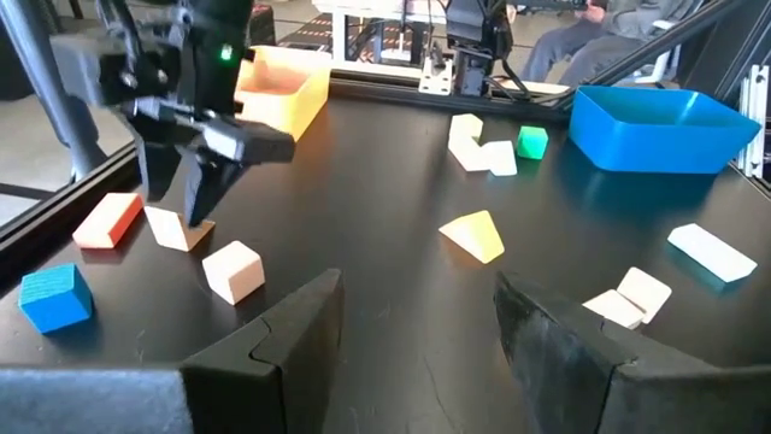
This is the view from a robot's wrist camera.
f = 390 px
L/R offset to the yellow wedge from the tips? Right 6.4 cm.
Is the yellow wedge beyond where the jaws end up after a 30 cm advance along their pointing direction? No.
